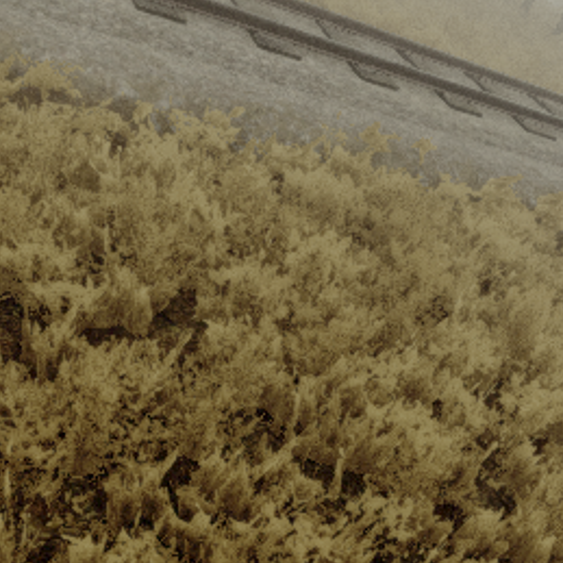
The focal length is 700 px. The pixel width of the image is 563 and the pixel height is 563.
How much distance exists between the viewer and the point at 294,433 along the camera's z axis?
4.15 metres

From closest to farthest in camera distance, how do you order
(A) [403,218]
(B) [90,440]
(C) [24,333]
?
(B) [90,440] → (C) [24,333] → (A) [403,218]

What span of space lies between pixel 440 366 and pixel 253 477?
216 cm

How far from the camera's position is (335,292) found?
495 centimetres

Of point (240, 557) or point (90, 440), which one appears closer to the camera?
point (240, 557)

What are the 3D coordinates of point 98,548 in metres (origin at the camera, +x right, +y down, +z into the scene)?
(-0.77, 1.16, 3.06)

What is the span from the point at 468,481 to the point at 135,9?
20.0 ft

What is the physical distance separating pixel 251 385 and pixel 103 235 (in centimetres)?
166

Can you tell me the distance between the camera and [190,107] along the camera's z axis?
22.8 feet

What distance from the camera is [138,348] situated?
448 cm

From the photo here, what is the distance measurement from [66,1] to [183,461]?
5.32 m

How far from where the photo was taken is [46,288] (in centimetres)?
422

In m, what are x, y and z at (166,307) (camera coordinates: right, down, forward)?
(-0.78, 0.19, 5.01)

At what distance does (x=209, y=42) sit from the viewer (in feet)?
26.0

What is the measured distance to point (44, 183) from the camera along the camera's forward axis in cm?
536

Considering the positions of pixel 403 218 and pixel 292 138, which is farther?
pixel 292 138

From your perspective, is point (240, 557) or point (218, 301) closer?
point (240, 557)

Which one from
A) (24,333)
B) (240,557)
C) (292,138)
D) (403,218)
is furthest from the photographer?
(292,138)

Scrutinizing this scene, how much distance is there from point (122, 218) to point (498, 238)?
3621 millimetres

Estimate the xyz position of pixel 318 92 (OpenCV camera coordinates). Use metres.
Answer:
(0.47, -2.19, 8.25)

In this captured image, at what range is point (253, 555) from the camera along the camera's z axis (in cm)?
341

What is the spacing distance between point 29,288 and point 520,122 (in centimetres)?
804

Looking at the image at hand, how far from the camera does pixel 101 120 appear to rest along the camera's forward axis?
19.3 ft
